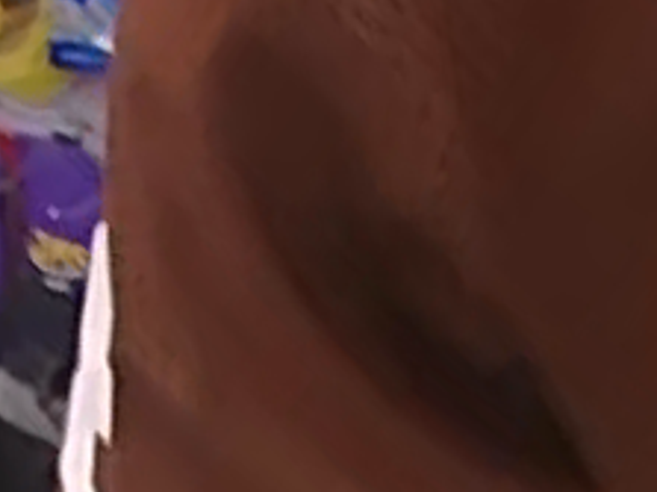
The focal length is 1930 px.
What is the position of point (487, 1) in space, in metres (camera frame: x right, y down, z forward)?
(0.020, -0.030, 0.243)

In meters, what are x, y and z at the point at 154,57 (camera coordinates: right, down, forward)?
(-0.025, -0.028, 0.283)

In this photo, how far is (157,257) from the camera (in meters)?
0.303

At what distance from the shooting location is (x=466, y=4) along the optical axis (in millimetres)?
245

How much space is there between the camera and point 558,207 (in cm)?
24.9

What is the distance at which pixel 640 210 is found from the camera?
24.7 centimetres

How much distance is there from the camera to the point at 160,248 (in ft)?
0.988

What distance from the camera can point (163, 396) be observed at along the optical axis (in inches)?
12.35

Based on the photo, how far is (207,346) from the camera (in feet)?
0.995

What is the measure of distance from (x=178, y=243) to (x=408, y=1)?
2.54 inches

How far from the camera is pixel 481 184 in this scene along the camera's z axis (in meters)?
0.252

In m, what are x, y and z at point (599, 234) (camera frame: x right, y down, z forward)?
(0.034, -0.002, 0.250)

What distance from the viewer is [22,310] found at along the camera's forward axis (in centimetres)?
131.7

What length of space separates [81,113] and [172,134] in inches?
41.63

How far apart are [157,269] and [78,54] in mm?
949

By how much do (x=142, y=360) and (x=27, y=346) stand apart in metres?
1.000
